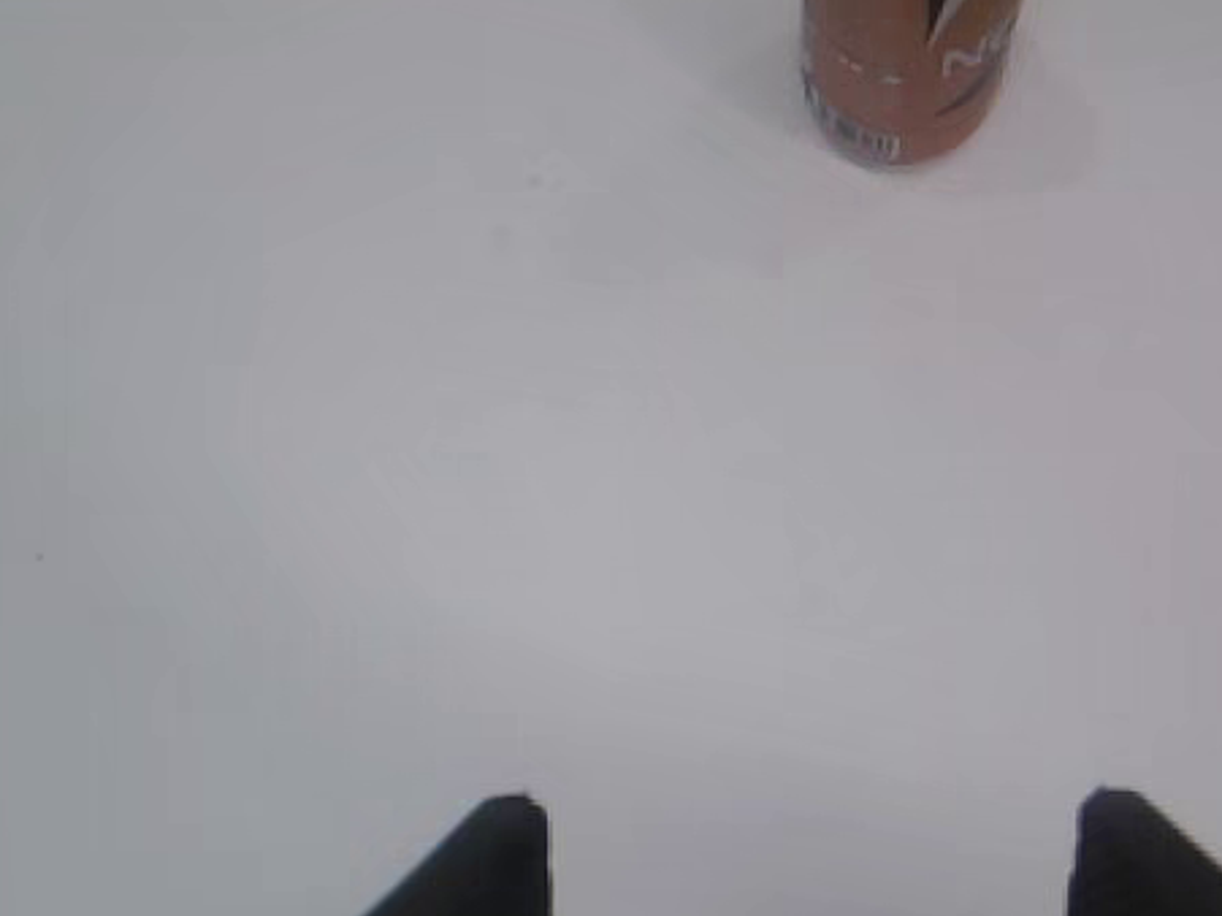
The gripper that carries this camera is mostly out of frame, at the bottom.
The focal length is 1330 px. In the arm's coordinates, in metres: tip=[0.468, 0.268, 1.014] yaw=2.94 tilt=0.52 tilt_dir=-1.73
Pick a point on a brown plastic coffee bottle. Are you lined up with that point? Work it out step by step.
Brown plastic coffee bottle: at (911, 12)
Going straight down, the gripper lands at: (817, 788)
Error right in the image ≈ 0.021 m
Error up in the image ≈ 0.179 m
Image right, in the arm's axes = (cos(yaw), sin(yaw)) = (cos(2.94), sin(2.94)) = (-0.980, 0.200)
Image up, in the arm's axes = (-sin(yaw), cos(yaw)) = (-0.200, -0.980)
Move = error right × image right + error up × image up = 0.021 × (-0.980, 0.200) + 0.179 × (-0.200, -0.980) = (-0.056, -0.171) m
Target = tip + move = (0.468, 0.268) + (-0.056, -0.171) = (0.412, 0.097) m
Length of the move = √((-0.056)² + (-0.171)²) = 0.180 m
Lined up (within 0.02 m)? 0.180 ≥ 0.02, so no
